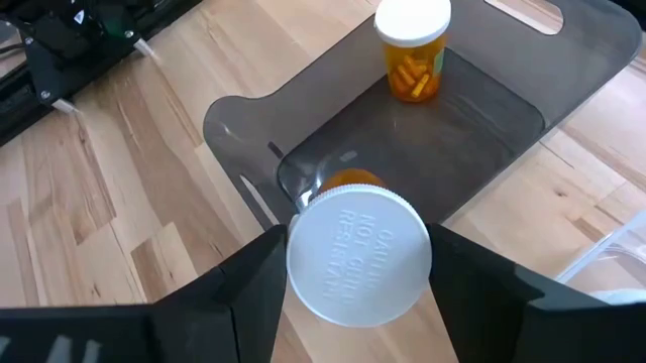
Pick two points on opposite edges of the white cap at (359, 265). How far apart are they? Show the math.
Physical span ≈ 4.4 cm
Edge pixels: (359, 185), (359, 326)
Span in the image = 326 - 185 = 141 px
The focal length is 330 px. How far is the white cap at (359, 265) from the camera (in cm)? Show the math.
Depth = focal length × physical span / span in the image = 330 × 4.4 / 141 = 10.3 cm
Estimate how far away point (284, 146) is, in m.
0.258
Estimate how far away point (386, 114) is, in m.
0.256
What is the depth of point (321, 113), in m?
0.253
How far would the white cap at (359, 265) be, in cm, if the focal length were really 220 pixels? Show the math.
Depth = focal length × physical span / span in the image = 220 × 4.4 / 141 = 6.9 cm
